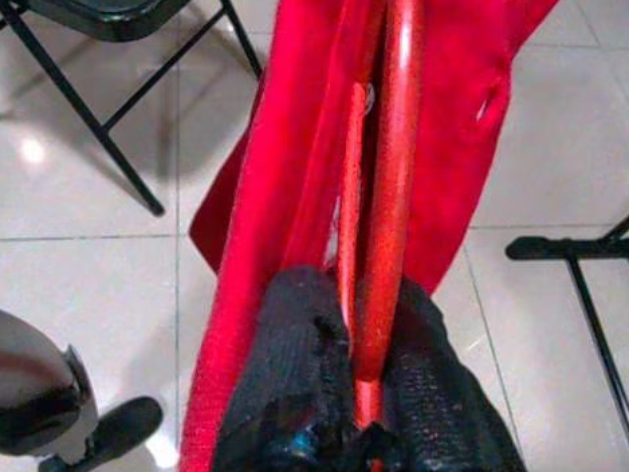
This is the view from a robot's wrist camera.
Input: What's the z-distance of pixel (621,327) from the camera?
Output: about 94.3 cm
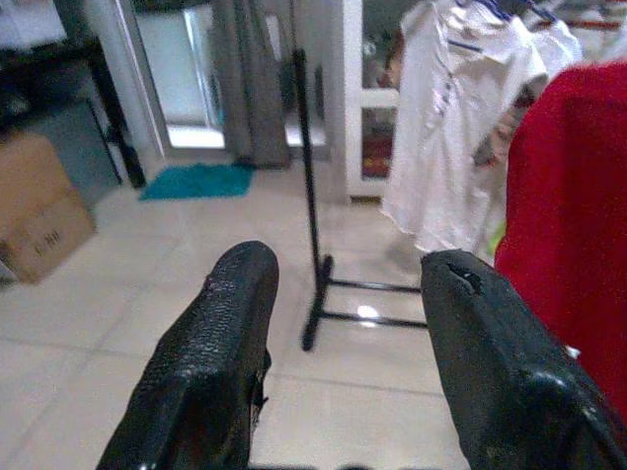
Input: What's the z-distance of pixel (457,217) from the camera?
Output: about 84.8 cm
